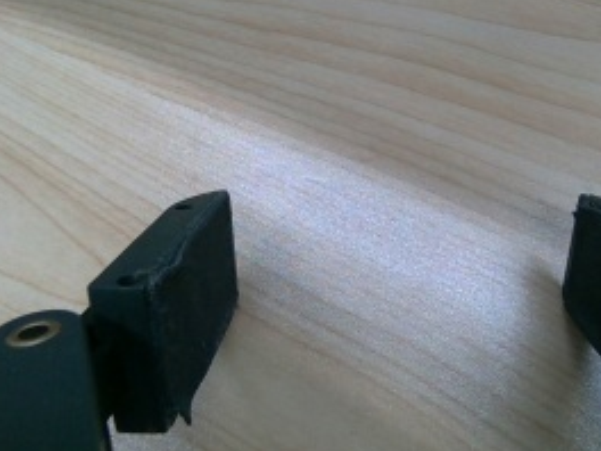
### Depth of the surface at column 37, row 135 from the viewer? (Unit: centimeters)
13.3

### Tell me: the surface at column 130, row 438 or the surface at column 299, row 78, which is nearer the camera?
surface at column 130, row 438

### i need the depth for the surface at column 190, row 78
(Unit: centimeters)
13.6

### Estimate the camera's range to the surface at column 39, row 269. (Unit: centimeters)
11.6

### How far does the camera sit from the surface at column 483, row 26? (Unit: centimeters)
13.5

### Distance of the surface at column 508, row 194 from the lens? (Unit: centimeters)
11.2

